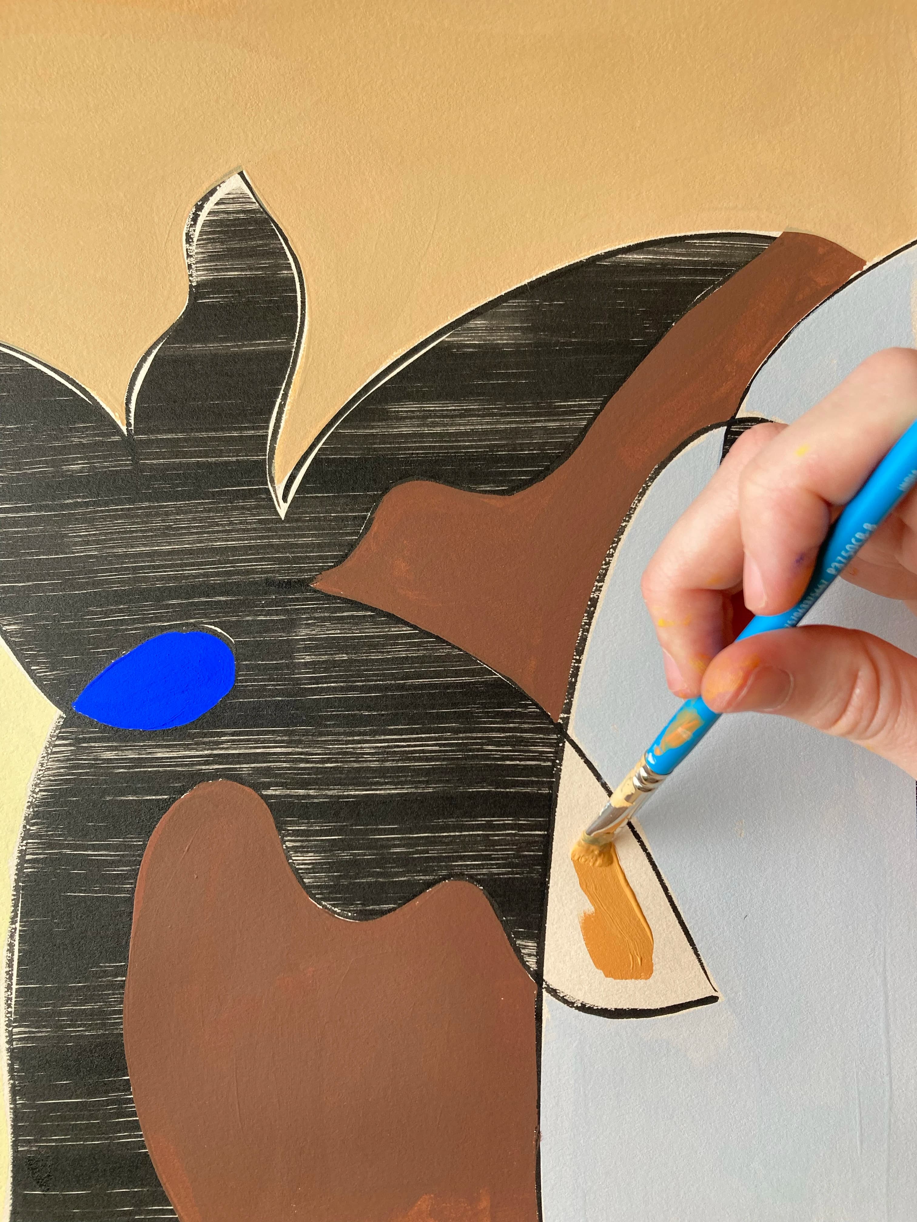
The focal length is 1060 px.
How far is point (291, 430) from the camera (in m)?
0.255
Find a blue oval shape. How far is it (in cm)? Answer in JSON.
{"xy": [160, 682], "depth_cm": 24.7}
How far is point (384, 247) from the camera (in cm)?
25.9
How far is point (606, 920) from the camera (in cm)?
24.4
